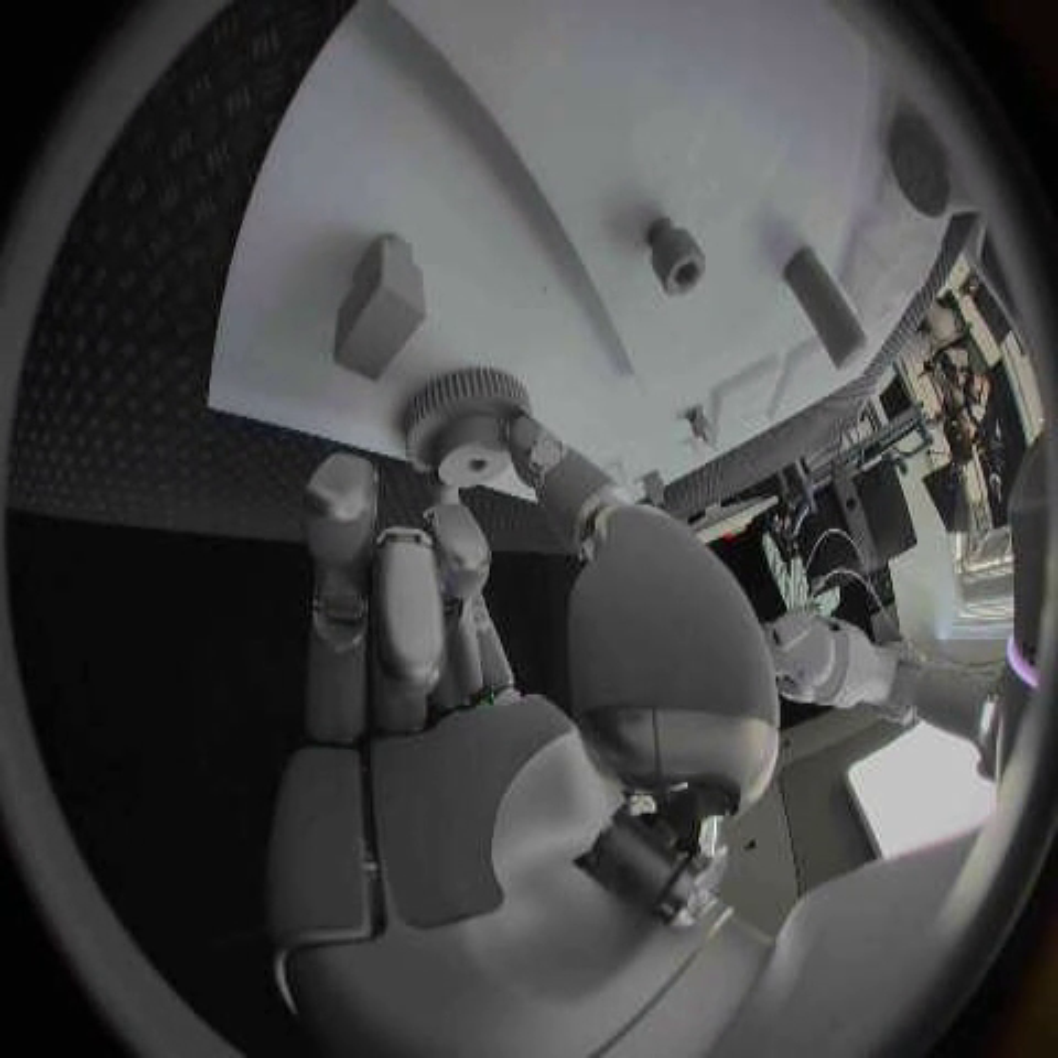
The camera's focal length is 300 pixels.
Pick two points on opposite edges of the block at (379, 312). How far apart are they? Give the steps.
Actual size: about 2.9 cm
Edge pixels: (351, 371), (411, 250)
Size in pixels = sqrt((411 - 351)^2 + (371 - 250)^2) = 135 px
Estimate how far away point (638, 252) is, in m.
0.071
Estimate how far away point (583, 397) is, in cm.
14.8
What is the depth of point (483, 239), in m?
0.068
